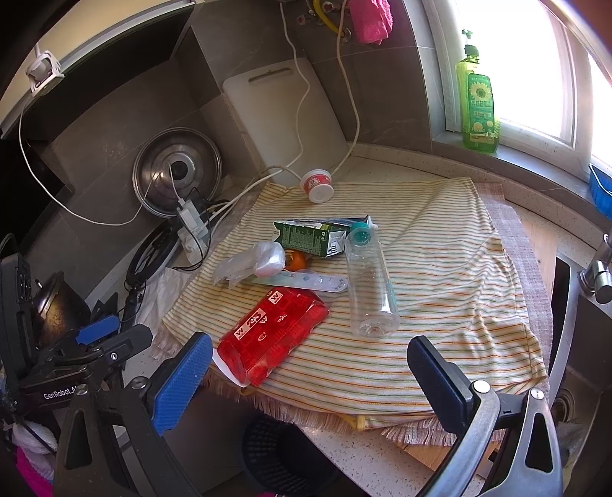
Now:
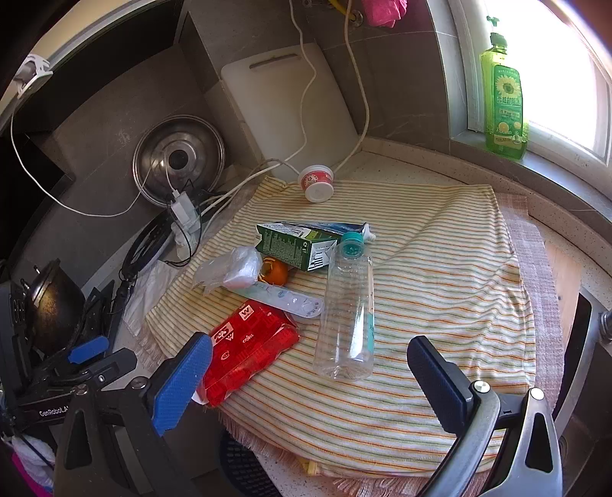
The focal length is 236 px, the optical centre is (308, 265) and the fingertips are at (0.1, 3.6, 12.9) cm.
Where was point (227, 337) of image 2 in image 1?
[261, 321]
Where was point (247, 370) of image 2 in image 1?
[286, 346]
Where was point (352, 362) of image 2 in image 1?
[384, 316]
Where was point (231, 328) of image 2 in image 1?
[263, 313]
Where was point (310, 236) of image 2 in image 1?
[324, 227]
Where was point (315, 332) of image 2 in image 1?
[341, 306]
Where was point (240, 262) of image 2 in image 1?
[266, 252]
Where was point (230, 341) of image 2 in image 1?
[264, 323]
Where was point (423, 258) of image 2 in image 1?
[420, 239]
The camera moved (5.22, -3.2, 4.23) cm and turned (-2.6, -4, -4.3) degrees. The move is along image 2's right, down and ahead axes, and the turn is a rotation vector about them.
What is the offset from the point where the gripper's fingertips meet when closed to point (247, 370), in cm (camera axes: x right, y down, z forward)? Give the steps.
In image 1: (286, 346)
Lens distortion: too large to triangulate
Depth by eye ≈ 23.4 cm
Right of the camera ≈ -6.7 cm
Down from the camera ≈ 11.5 cm
From the fingertips = (right, down, depth) − fingertips = (-6.7, 11.5, 23.4) − (0.1, 3.6, 12.9) = (-6.8, 7.9, 10.5) cm
Between the fingers? no
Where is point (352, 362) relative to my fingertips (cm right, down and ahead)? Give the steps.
In image 1: (384, 316)
Lens distortion: small
Without the rotation = (384, 316) rotated by (2.6, 4, 4.3) degrees = (398, 312)
Shift in y = 312 − 362 = -50 px
Pixels from centre = 312 − 265 = 47 px
Depth = (focal length × move down − pixels from centre × move ahead) ÷ shift = (236 × (-3.2) − 47 × 4.23) ÷ (-50) = (-755.2 − 198.81) ÷ (-50) = -954.01 ÷ (-50) = 19.1 cm
Right of the camera ≈ 3.8 cm
Down from the camera ≈ 8.4 cm
From the fingertips = (right, down, depth) − fingertips = (3.8, 8.4, 19.1) − (0.1, 3.6, 12.9) = (3.7, 4.8, 6.2) cm
Between the fingers? no
